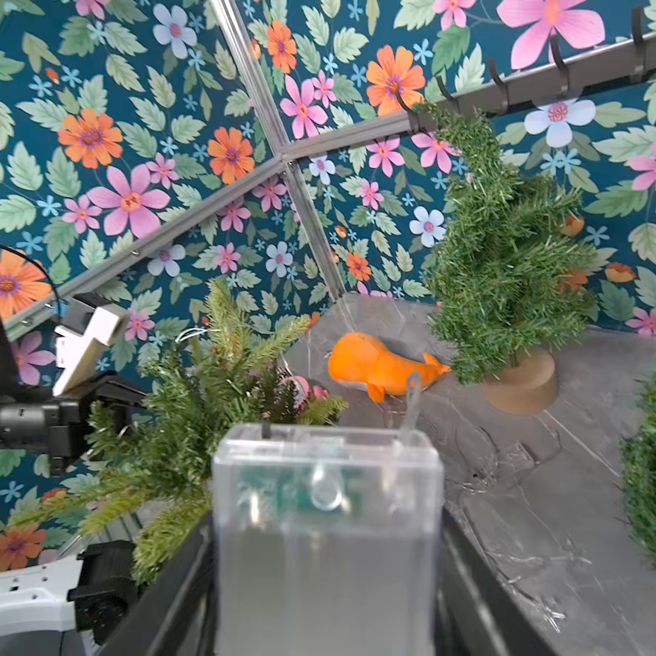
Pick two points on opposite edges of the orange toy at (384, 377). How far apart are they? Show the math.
Real size ≈ 9.0 cm
Endpoints: (377, 402), (393, 353)
Apparent size = √((393 − 377)² + (402 − 353)²) = 52 px
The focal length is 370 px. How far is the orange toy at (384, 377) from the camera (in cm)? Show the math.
Depth = focal length × real size / apparent size = 370 × 9.0 / 52 = 64.0 cm
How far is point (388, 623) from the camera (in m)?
0.07
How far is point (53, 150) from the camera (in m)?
0.64
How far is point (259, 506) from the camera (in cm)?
7.5
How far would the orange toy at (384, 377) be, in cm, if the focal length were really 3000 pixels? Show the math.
Depth = focal length × real size / apparent size = 3000 × 9.0 / 52 = 519.2 cm
